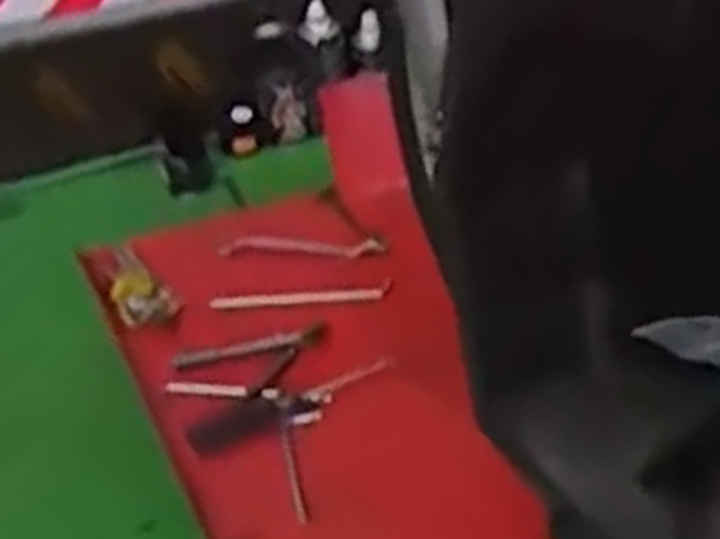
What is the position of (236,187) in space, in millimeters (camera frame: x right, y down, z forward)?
(-185, -123, 1971)

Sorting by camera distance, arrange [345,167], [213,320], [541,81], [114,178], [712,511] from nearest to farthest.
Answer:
[712,511] → [541,81] → [213,320] → [345,167] → [114,178]

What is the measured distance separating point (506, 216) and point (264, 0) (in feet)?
4.355

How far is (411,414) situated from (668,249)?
1.548 feet

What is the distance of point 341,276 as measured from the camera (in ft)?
4.511

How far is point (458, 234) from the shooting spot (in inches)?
29.66

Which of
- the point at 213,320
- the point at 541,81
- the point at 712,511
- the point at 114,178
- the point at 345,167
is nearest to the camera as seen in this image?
the point at 712,511

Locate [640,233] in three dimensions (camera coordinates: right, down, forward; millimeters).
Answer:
(157, -20, 722)

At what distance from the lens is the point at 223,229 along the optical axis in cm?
139.8

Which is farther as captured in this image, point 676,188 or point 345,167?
point 345,167

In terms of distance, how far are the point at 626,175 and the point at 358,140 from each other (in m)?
0.763

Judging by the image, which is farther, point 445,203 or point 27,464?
point 27,464

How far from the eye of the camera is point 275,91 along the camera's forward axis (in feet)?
6.579

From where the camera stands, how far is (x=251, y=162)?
2016 mm

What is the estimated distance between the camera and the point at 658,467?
638 millimetres

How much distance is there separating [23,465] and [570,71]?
2.587 ft

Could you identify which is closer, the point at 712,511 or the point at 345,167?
the point at 712,511

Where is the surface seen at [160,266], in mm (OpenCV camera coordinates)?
(-200, -3, 1320)

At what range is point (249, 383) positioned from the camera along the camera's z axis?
1.171 meters

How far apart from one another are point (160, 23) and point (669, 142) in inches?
52.52

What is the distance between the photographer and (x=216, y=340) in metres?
1.219

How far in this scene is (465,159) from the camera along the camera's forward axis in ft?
2.400

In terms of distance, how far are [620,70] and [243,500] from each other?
0.521 metres
